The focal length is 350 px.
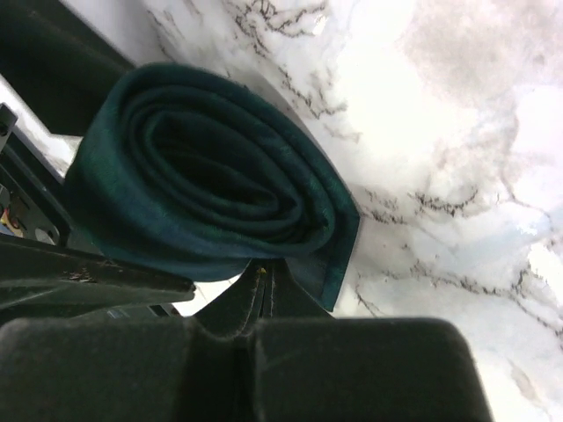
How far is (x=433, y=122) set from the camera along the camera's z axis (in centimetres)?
10.7

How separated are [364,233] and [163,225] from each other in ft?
0.25

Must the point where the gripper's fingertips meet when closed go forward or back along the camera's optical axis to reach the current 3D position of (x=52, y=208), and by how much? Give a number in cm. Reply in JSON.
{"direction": "forward", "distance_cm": 13.9}

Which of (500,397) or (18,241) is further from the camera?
(500,397)

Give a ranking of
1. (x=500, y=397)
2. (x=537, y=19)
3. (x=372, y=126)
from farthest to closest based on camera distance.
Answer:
(x=500, y=397) → (x=372, y=126) → (x=537, y=19)

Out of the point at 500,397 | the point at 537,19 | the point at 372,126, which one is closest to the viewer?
the point at 537,19

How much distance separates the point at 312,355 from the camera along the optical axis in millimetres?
32

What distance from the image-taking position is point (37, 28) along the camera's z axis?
0.346ft

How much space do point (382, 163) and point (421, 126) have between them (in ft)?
0.06

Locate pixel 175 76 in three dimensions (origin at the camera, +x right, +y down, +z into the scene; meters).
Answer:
(-0.038, -0.047, 0.119)

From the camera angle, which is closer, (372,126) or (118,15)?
(372,126)

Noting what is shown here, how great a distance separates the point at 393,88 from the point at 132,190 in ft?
0.29

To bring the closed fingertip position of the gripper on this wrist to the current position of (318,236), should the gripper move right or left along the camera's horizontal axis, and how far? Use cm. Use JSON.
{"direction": "right", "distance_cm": 2.0}

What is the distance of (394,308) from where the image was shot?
149mm

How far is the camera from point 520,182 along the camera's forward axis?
10.2cm

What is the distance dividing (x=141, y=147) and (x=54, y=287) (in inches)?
1.89

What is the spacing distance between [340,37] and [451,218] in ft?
0.23

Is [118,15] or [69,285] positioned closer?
[69,285]

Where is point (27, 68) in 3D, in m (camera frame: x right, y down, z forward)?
(-0.089, -0.051, 0.119)

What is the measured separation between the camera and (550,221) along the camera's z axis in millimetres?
103

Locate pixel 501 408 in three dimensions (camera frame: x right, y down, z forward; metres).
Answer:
(0.092, 0.083, 0.144)

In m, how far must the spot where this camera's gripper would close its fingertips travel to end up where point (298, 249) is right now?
0.03

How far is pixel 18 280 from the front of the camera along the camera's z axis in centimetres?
8.3

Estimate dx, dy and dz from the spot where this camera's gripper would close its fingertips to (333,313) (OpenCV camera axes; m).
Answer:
(0.031, 0.030, 0.021)

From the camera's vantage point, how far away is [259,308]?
0.09 meters

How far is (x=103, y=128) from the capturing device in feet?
0.34

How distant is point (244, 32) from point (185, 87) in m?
0.03
